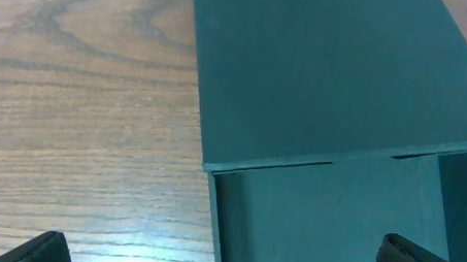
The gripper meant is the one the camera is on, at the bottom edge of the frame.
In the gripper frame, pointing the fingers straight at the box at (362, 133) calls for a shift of 0.091 metres to the right and 0.021 metres down.
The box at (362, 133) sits 0.150 metres from the gripper's fingertips.
